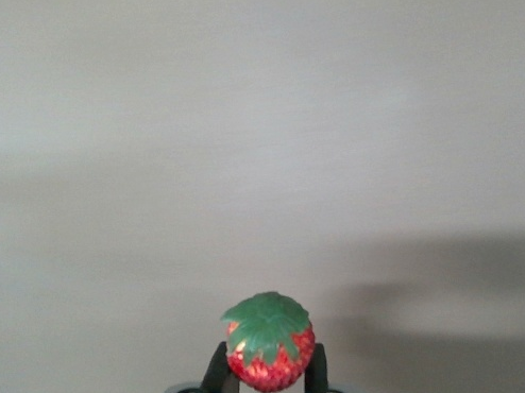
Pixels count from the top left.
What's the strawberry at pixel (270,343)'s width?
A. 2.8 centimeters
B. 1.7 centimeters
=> A
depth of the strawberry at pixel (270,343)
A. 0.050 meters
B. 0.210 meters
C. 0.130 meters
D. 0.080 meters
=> C
